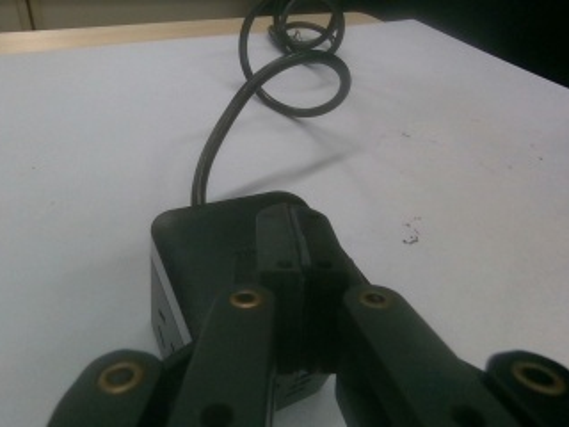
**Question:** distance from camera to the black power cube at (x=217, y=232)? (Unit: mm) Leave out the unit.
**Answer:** 125

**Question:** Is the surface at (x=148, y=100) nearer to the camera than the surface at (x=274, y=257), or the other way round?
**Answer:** surface at (x=274, y=257)

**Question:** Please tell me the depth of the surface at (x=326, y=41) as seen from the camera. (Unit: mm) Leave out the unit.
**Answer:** 448

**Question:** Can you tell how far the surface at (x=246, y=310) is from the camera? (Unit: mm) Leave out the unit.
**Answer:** 69

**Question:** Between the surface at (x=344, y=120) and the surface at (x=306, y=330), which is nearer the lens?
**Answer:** surface at (x=306, y=330)

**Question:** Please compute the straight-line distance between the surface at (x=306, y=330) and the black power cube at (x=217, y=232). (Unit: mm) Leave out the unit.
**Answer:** 53

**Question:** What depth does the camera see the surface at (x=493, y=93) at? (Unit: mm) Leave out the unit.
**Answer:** 451

